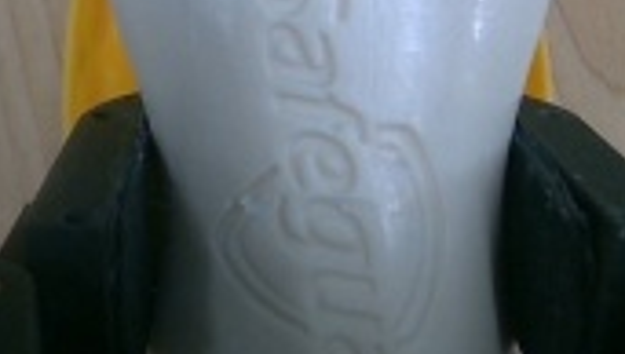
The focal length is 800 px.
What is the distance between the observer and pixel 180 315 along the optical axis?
2.99 inches

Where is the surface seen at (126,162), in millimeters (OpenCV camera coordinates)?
(-18, -1, 76)

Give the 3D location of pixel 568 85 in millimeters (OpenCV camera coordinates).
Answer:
(58, -21, 186)

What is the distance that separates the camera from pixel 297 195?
0.069m

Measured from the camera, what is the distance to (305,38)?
0.223 ft

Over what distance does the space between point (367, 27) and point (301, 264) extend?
0.070 feet

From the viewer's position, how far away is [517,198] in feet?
0.270

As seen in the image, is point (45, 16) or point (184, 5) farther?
point (45, 16)

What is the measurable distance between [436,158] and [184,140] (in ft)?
0.075

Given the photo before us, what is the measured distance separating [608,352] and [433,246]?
0.018 m

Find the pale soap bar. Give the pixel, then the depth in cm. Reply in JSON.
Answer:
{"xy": [327, 155], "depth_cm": 6.9}

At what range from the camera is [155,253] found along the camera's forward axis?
3.18 inches

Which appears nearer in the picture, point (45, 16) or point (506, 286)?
point (506, 286)

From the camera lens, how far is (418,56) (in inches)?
2.76

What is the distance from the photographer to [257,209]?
0.229ft

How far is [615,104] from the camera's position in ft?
0.616

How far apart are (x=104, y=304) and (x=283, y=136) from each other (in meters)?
0.021

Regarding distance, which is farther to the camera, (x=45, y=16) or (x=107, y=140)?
(x=45, y=16)
